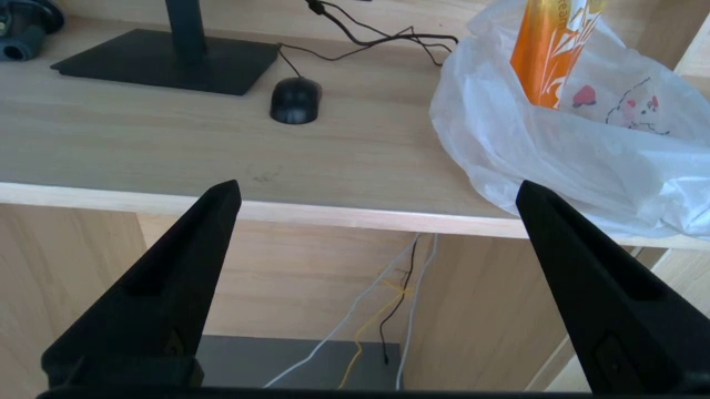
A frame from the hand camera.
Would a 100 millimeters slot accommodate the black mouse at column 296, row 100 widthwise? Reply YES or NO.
YES

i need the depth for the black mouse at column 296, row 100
36.9 centimeters

